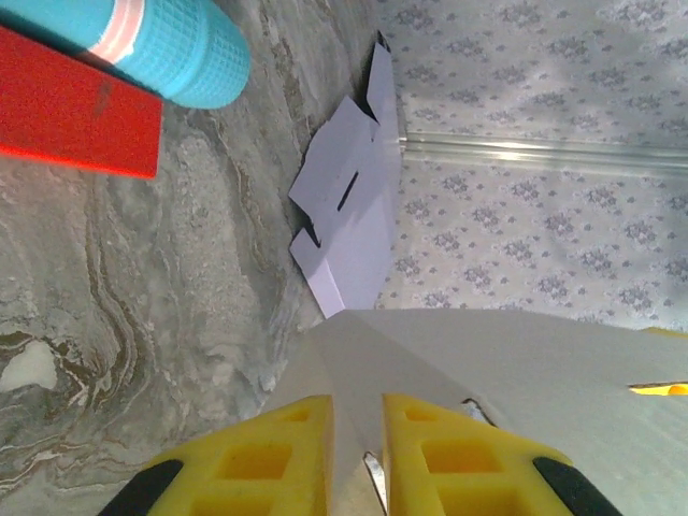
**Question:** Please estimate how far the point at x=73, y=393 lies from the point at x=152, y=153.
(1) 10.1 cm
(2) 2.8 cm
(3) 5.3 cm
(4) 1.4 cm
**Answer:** 1

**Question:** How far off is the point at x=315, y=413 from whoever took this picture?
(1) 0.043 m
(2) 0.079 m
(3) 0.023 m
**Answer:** 2

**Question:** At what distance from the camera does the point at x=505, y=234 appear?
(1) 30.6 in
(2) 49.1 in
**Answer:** 1

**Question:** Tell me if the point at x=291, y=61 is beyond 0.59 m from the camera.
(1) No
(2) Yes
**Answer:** 1

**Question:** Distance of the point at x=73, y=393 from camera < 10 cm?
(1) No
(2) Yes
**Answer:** 1

